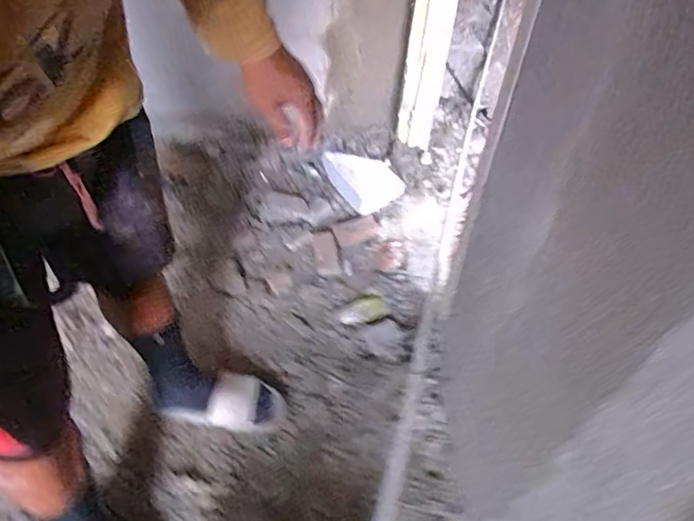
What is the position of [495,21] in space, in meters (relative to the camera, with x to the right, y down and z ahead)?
(0.704, -1.130, 2.488)

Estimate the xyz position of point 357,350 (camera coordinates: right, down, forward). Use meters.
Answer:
(0.023, 0.198, 1.168)

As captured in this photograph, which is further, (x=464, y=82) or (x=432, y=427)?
(x=464, y=82)

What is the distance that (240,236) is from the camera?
55.24 inches

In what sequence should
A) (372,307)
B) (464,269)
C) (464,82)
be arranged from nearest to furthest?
(464,269) < (372,307) < (464,82)

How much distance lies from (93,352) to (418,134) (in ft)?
3.59

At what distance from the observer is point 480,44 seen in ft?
7.45

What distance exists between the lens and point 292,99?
1.863ft

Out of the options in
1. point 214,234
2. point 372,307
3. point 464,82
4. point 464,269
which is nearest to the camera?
point 464,269

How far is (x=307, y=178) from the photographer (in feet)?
5.26

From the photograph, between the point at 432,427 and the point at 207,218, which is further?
the point at 207,218

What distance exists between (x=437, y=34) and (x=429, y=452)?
1.08m

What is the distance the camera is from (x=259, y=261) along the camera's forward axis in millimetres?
1352

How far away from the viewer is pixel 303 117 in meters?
0.59

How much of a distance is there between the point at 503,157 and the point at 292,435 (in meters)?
0.64

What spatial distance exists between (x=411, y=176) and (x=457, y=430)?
2.855 feet

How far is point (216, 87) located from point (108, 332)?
2.869 feet

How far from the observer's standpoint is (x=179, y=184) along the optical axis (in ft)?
4.95

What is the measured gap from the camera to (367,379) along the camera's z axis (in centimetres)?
110.5

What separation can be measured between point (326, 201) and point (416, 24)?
0.54 m

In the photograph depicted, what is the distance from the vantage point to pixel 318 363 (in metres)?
1.14

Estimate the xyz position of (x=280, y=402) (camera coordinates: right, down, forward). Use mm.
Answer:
(-129, 276, 1043)

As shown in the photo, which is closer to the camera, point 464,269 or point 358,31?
point 464,269
